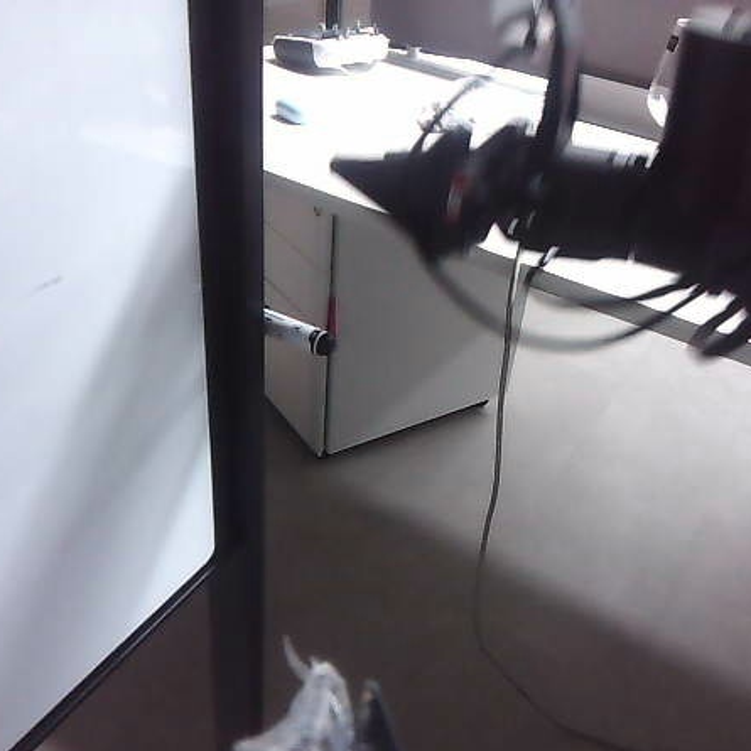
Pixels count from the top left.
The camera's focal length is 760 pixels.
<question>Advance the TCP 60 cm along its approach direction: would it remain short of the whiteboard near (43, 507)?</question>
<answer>Nope</answer>
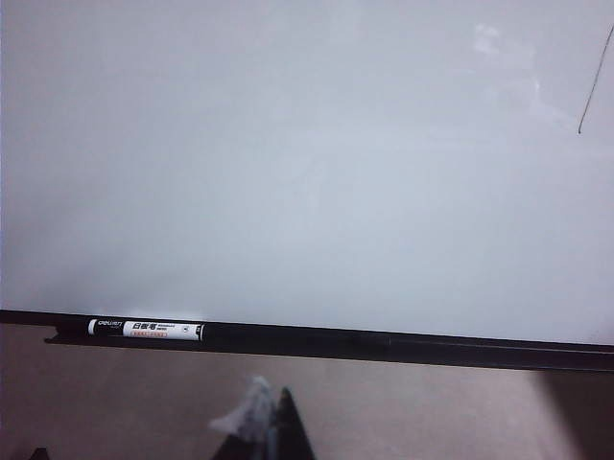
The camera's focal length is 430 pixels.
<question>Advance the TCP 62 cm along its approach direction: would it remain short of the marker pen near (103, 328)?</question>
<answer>Nope</answer>
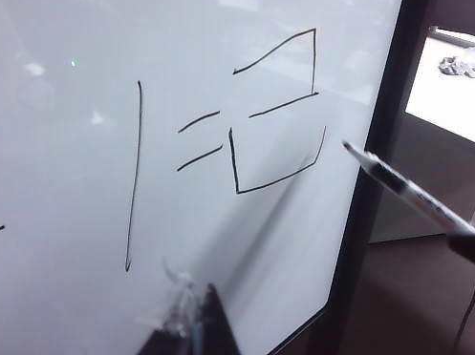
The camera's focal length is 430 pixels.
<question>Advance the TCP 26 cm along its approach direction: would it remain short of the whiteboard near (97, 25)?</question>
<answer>Nope</answer>
